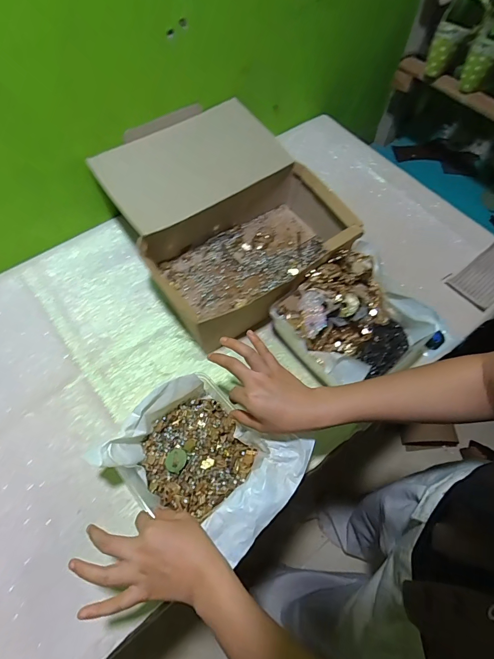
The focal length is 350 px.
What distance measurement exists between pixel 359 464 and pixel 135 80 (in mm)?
1369

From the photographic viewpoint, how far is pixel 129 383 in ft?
1.836

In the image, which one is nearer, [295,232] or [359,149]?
[295,232]

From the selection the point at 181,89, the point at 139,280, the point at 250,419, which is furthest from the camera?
the point at 181,89

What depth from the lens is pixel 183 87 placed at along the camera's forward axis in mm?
1069

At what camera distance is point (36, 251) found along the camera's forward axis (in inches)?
26.17

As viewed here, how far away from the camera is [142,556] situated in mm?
354

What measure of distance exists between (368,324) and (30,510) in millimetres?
565

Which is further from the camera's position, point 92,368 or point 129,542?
point 92,368

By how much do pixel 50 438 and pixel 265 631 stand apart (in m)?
0.387

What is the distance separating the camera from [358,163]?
765 mm

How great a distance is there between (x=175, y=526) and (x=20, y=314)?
45.5 centimetres

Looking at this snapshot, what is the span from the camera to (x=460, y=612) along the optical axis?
0.802ft

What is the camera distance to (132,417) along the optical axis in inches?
17.90

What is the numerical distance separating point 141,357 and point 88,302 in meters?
0.150

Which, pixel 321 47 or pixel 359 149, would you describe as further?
pixel 321 47

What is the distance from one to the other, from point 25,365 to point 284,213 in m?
0.542

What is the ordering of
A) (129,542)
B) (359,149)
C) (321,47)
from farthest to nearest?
(321,47) > (359,149) > (129,542)

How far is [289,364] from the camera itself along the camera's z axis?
58.0 centimetres

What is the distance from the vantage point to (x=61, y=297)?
0.631 meters

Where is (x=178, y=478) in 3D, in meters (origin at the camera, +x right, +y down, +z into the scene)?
(-0.088, 0.192, 0.453)

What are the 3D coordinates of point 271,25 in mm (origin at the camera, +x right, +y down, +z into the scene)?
(57, -695, 807)

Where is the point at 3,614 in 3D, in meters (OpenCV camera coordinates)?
(-0.294, 0.345, 0.428)
